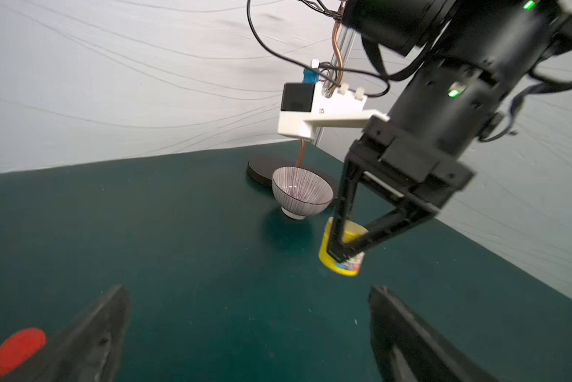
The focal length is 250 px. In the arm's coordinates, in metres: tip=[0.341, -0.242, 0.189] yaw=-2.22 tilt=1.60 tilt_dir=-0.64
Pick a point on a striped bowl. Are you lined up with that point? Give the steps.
Striped bowl: pixel (307, 190)
Going straight down, the gripper lands: below the picture
Gap right in the picture ≈ 0.137 m
Gap up in the picture ≈ 0.342 m
Picture right, in the arm's axes = (cos(yaw), sin(yaw)) = (cos(-2.22), sin(-2.22)) = (-0.605, -0.797)
Picture up, in the arm's axes = (-sin(yaw), cos(yaw)) = (0.797, -0.605)
Move = gap right × picture right + gap up × picture up = 0.137 × (-0.605, -0.797) + 0.342 × (0.797, -0.605) = (0.190, -0.316) m
New position = tip + move = (0.341, -0.242) + (0.190, -0.316) = (0.531, -0.558) m
Distance to move = √(0.190² + (-0.316)²) = 0.369 m
Lined up (within 0.02 m)? 0.369 ≥ 0.02, so no
